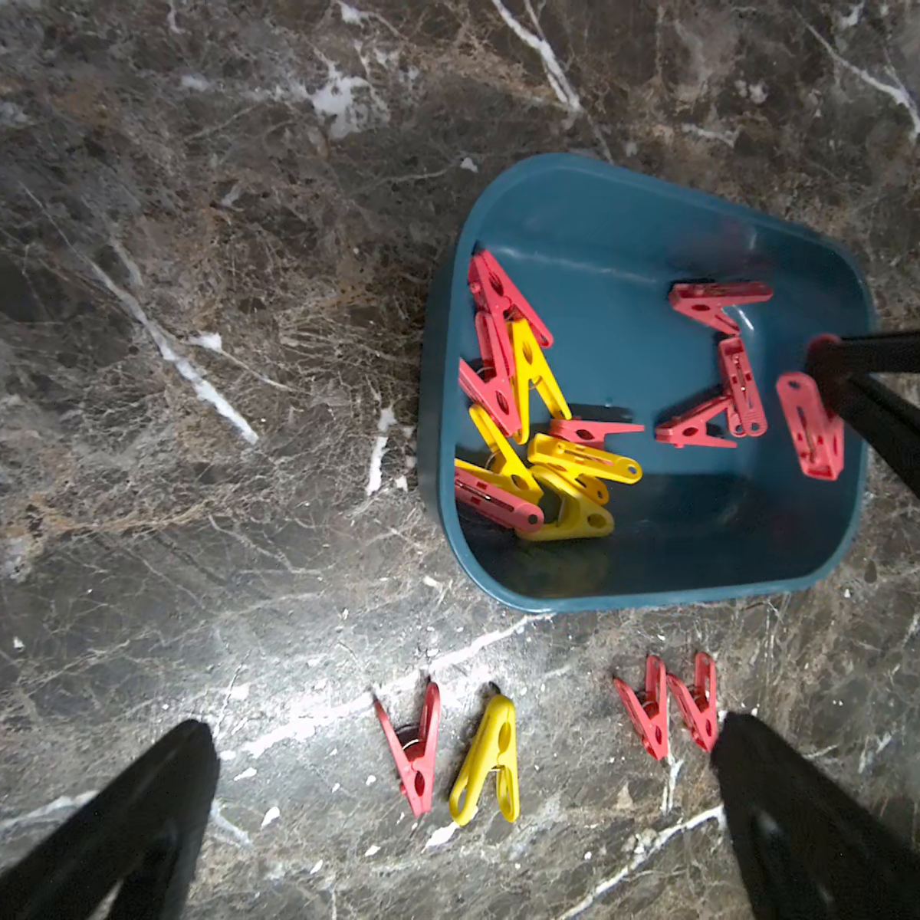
How far is the red peg located at <694, 701> from the end of the gripper fingers in inches? Use a full sentence.
Answer: From the fingertips, the distance to the red peg located at <694, 701> comes to 11.5 inches.
Looking at this frame, how far are the fingertips from the yellow clothespin located at <495, 745> in inches? Use a full sentence.
Answer: From the end effector fingertips to the yellow clothespin located at <495, 745> it is 7.3 inches.
Report the horizontal and vertical correction that brings the gripper in line with the red clothespin located at <418, 755>. I need it in inches. Use a full sentence.
Answer: To point right at the red clothespin located at <418, 755>, I need to shift 0.8 inches to the left and 5.7 inches down.
